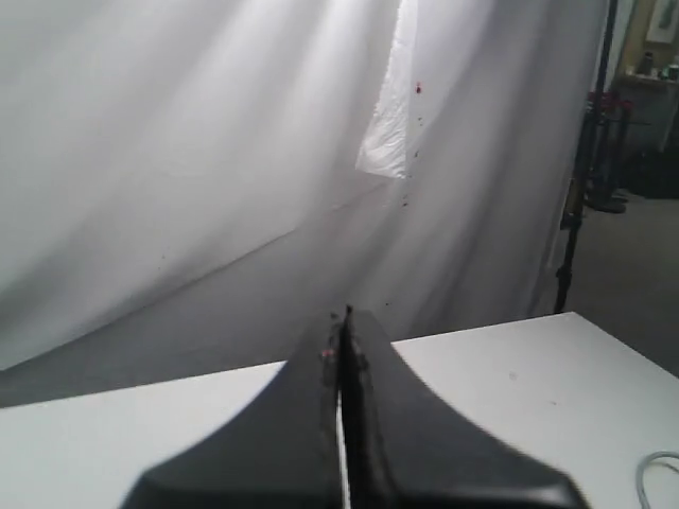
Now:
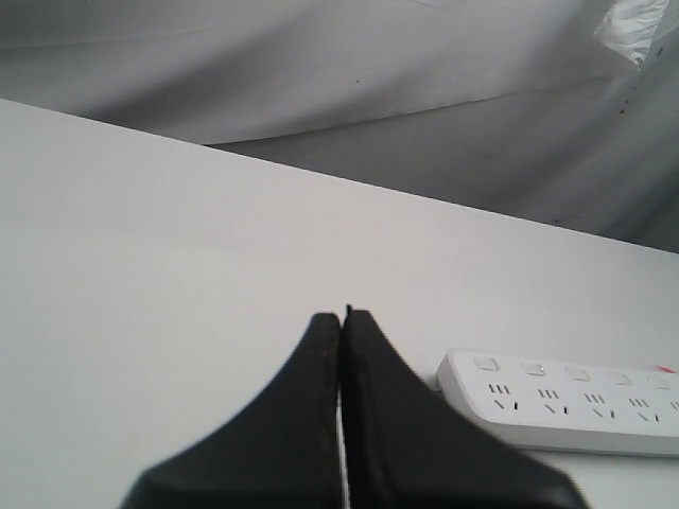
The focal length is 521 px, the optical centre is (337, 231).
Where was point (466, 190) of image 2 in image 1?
[300, 307]
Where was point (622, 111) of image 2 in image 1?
[405, 204]
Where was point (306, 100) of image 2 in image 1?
[116, 289]
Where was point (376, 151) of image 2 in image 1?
[203, 305]
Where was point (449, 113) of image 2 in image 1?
[261, 253]
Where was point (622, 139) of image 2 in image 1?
[413, 225]
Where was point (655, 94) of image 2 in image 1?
[425, 185]
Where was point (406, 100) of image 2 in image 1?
[217, 255]
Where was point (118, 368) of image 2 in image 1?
out of view
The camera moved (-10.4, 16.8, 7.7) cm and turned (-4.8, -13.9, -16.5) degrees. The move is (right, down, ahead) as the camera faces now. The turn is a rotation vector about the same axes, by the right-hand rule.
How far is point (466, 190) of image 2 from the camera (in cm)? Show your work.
Match in image 1: (300, 307)
Lens distortion: small
Corrected for the turn = (300, 307) rotated by (4.8, 13.9, 16.5) degrees = (411, 268)
Disparity in y = 268 − 190 = 78 px
Pixels from centre = 268 − 231 = 37 px
Depth = (focal length × move down − pixels from centre × move ahead) ÷ disparity = (521 × 16.8 − 37 × 7.7) ÷ 78 = (8752.8 − 284.9) ÷ 78 = 8467.9 ÷ 78 = 108.6 cm
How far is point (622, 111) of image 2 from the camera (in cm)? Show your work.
Match in image 1: (405, 204)
Lens distortion: small
Corrected for the turn = (405, 204) rotated by (4.8, 13.9, 16.5) degrees = (552, 198)
Disparity in y = 198 − 111 = 87 px
Pixels from centre = 198 − 231 = -33 px
Depth = (focal length × move down − pixels from centre × move ahead) ÷ disparity = (521 × 16.8 − (-33) × 7.7) ÷ 87 = (8752.8 − (-254.1)) ÷ 87 = 9006.9 ÷ 87 = 103.5 cm
